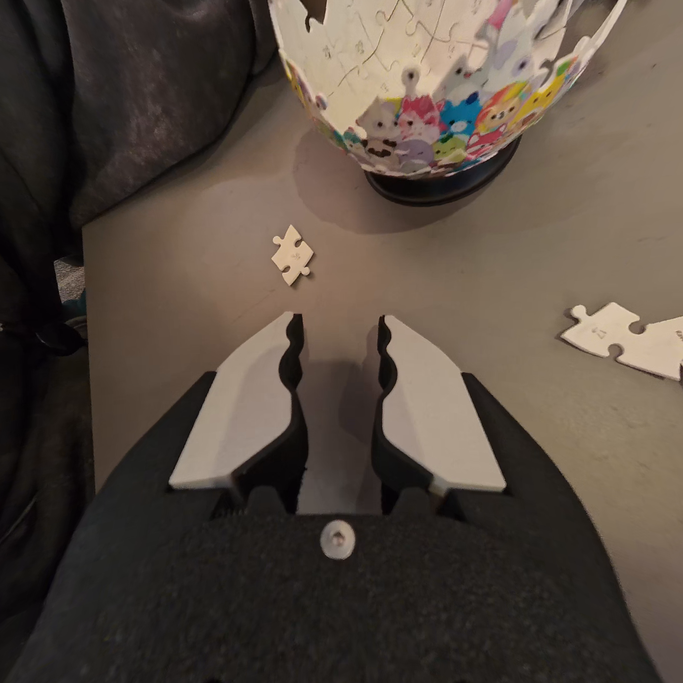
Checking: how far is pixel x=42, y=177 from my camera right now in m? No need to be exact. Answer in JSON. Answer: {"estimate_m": 0.24}
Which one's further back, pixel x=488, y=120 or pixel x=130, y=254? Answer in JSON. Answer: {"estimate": "pixel x=130, y=254"}
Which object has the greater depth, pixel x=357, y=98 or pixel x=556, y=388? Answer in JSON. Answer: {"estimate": "pixel x=357, y=98"}
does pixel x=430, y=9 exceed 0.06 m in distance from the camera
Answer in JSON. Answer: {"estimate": true}
